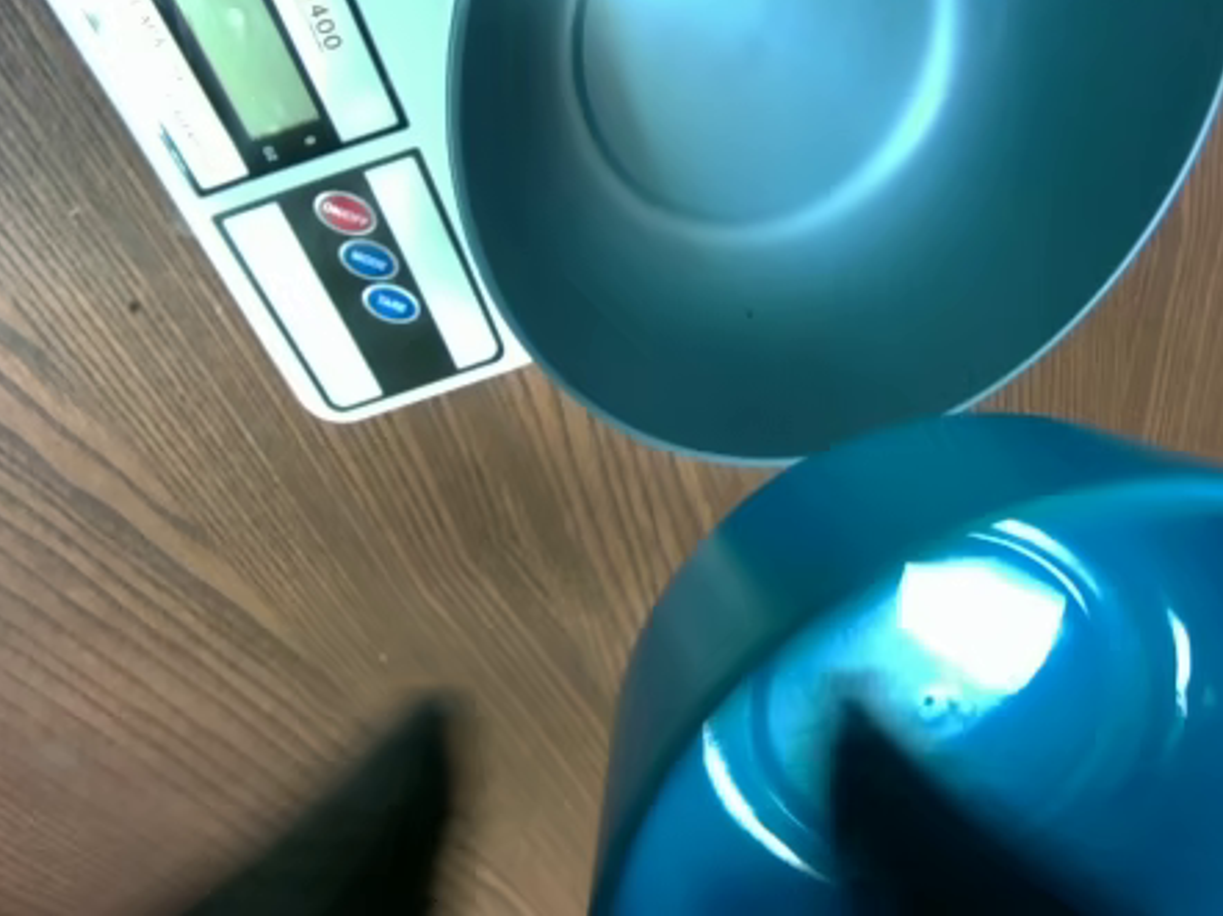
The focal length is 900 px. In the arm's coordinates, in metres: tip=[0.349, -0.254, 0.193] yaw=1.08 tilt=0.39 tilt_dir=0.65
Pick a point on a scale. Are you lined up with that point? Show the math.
Scale: at (255, 29)
Where the gripper would land: (410, 168)
Error right in the picture: about -0.029 m
Error up in the picture: about 0.035 m
Picture right, in the arm's axes = (cos(yaw), sin(yaw)) = (cos(1.08), sin(1.08)) = (0.471, 0.882)
Picture up, in the arm's axes = (-sin(yaw), cos(yaw)) = (-0.882, 0.471)
Move = error right * picture right + error up * picture up = -0.029 * (0.471, 0.882) + 0.035 * (-0.882, 0.471) = (-0.045, -0.009) m
Goal = tip + move = (0.349, -0.254) + (-0.045, -0.009) = (0.304, -0.263) m
Distance to move = sqrt((-0.045)^2 + (-0.009)^2) = 0.046 m
Lined up (within 0.02 m)? 0.046 >= 0.02, so no
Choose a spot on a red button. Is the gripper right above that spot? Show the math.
Red button: at (341, 208)
Where the gripper would land: (410, 168)
Error right in the picture: about -0.019 m
Error up in the picture: about -0.010 m
Picture right, in the arm's axes = (cos(yaw), sin(yaw)) = (cos(1.08), sin(1.08)) = (0.471, 0.882)
Picture up, in the arm's axes = (-sin(yaw), cos(yaw)) = (-0.882, 0.471)
Move = error right * picture right + error up * picture up = -0.019 * (0.471, 0.882) + (-0.010) * (-0.882, 0.471) = (0.000, -0.021) m
Goal = tip + move = (0.349, -0.254) + (0.000, -0.021) = (0.349, -0.275) m
Distance to move = sqrt(0.000^2 + (-0.021)^2) = 0.021 m
Lined up (within 0.02 m)? 0.021 >= 0.02, so no
